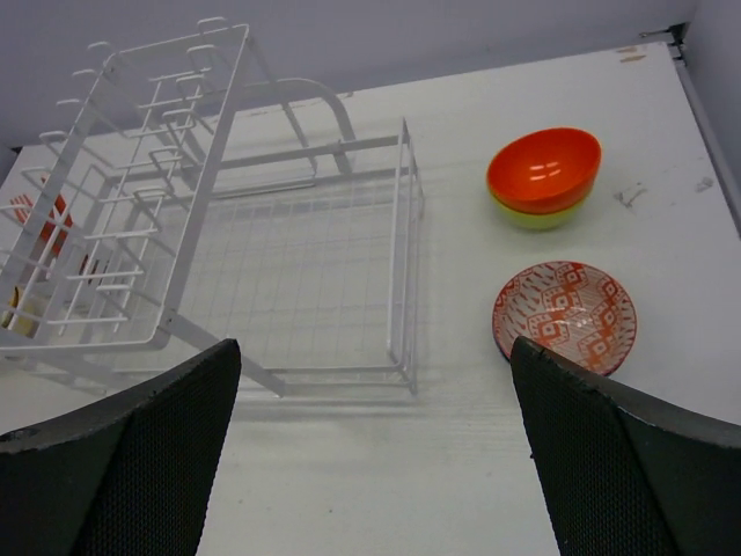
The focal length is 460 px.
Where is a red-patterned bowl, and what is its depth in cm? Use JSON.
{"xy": [562, 304], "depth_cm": 44.1}
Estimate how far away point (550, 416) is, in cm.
11.8
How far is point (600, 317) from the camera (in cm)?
42.0
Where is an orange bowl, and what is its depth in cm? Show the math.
Location: (544, 173)
Edges: (488, 170), (596, 170)
Size in pixels = 596 - 488 = 108 px
Physical size ≈ 11.1 cm
Distance = focal length × physical size / size in pixels = 460 × 11.1 / 108 = 47.3 cm
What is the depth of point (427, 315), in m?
0.501
